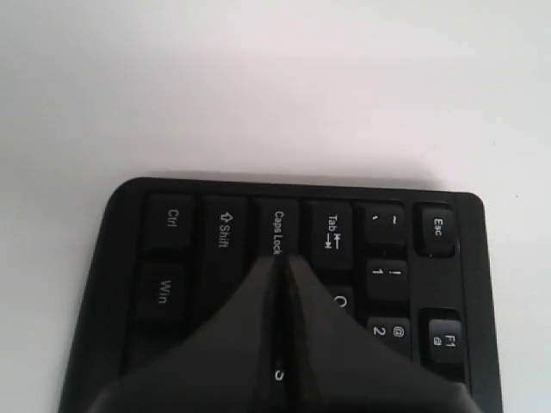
What distance along the pointing axis separates the jaws from the keyboard at 399,255?
Answer:
approx. 3.2 cm
How far apart sideways are the gripper tips and the keyboard at 399,255, and in what direction?
Answer:
right 4.3 cm
